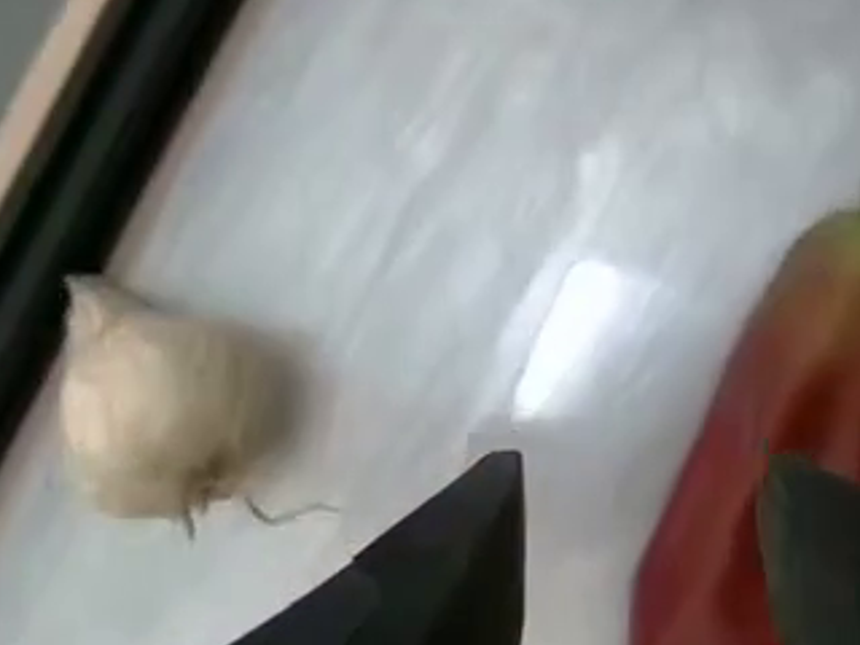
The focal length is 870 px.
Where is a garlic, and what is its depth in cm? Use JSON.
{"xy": [167, 412], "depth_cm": 17.4}
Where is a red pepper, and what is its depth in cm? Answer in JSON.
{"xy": [791, 377], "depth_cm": 16.7}
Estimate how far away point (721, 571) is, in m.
0.173
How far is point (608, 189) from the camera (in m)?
0.207
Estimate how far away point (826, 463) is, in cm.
16.4
